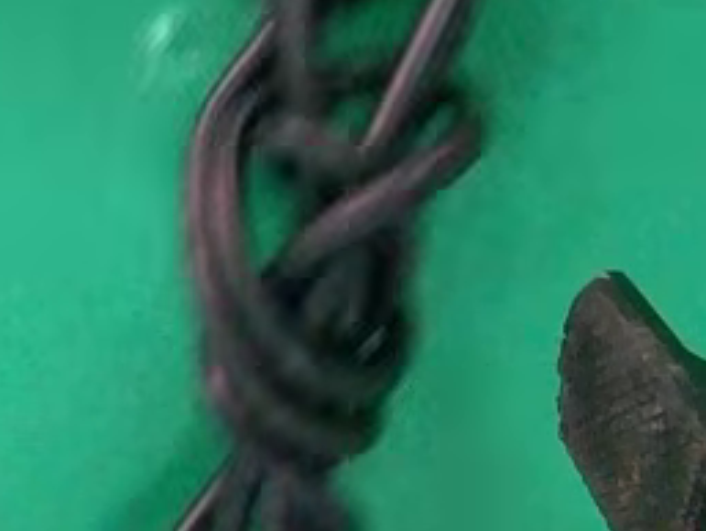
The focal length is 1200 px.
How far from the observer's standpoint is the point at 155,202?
21.3 cm

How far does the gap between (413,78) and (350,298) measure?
0.123 feet

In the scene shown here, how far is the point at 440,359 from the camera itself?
0.23m

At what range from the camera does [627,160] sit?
0.22 metres

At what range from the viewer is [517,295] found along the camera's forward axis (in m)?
0.23

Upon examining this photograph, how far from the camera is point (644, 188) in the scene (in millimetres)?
222

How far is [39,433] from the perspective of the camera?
8.80 inches

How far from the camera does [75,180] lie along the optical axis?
21.1cm

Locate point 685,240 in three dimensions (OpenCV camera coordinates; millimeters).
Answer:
(57, -5, 226)

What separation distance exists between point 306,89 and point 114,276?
0.172 feet

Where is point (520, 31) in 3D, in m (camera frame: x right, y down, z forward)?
(0.027, -0.040, 0.213)

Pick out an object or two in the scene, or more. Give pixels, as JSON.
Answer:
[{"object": "power cord", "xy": [331, 265]}]

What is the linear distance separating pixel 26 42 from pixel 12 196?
28 mm

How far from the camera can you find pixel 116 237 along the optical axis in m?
0.21
